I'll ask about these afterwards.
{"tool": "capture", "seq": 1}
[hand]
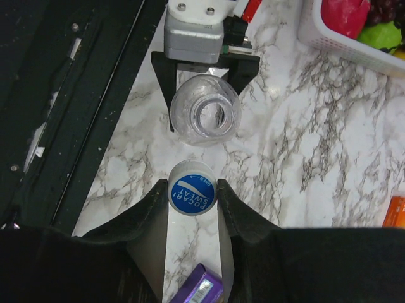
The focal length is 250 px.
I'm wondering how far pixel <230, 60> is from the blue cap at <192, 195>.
15.1cm
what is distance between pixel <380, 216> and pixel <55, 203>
66.2cm
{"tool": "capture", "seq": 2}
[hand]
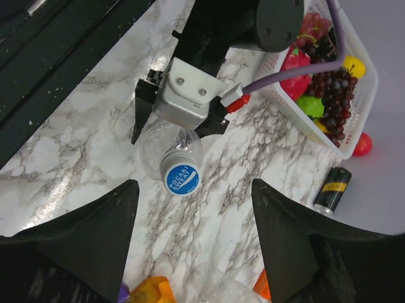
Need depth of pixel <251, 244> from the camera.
62.2cm
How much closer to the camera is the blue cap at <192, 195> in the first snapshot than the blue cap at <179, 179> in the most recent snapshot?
4.9cm
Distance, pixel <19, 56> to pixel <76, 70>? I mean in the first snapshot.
8.0cm
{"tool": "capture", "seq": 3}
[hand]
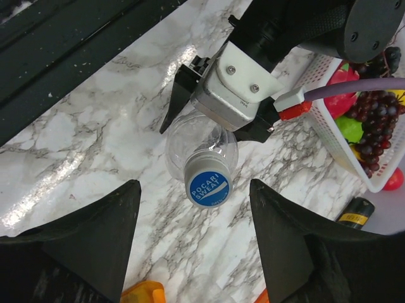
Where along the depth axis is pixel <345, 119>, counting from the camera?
51.1cm
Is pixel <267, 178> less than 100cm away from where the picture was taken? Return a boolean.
true
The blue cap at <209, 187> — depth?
15.0cm
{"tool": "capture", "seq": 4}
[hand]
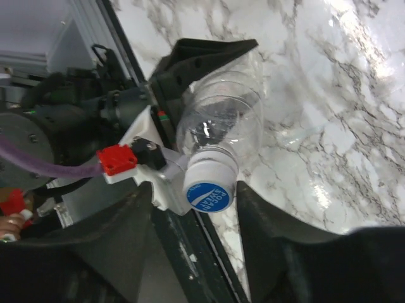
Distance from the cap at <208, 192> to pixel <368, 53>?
28.0cm
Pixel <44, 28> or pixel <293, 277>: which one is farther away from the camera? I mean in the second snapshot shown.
pixel <44, 28>
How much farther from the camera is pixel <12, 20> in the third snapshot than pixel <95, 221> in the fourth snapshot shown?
20.2cm
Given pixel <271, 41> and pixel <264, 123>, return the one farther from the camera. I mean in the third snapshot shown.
pixel <271, 41>
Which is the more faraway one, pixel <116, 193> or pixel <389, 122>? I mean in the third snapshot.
pixel <389, 122>
